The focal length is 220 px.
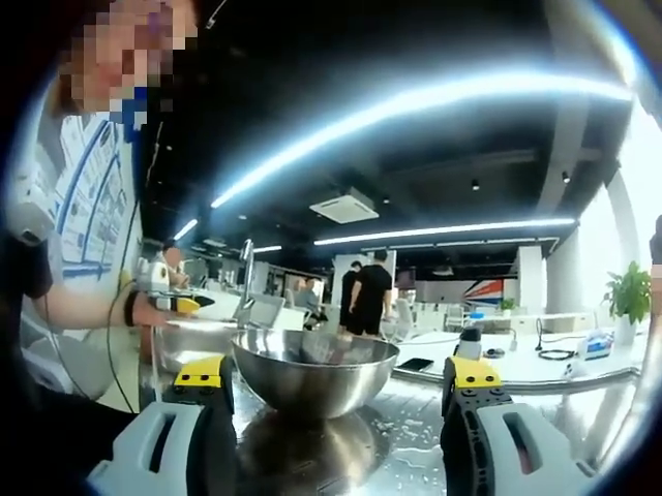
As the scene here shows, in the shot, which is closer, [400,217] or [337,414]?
[337,414]

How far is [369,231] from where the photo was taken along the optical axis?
4598 mm

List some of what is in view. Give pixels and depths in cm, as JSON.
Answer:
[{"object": "bowl", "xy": [314, 370], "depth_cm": 15.9}, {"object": "wet counter", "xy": [414, 429], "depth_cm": 17.8}]

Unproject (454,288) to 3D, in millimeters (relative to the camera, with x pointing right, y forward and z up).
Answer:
(2881, 4958, -865)

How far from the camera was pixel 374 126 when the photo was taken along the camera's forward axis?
203.1 centimetres

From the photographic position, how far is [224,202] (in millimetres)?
3750

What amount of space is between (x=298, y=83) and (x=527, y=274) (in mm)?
5472

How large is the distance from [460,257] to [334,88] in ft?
15.93

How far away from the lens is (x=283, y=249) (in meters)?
5.80

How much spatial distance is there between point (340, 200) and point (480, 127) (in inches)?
90.98

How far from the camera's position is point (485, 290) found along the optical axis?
4473 mm

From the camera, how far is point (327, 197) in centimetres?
354.1

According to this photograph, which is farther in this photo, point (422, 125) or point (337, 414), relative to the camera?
point (422, 125)

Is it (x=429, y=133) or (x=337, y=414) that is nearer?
(x=337, y=414)

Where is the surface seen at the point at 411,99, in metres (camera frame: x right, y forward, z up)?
(0.635, 1.531, 1.395)

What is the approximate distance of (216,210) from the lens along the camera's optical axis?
13.382ft

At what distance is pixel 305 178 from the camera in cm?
307.0

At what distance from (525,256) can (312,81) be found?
208.24 inches
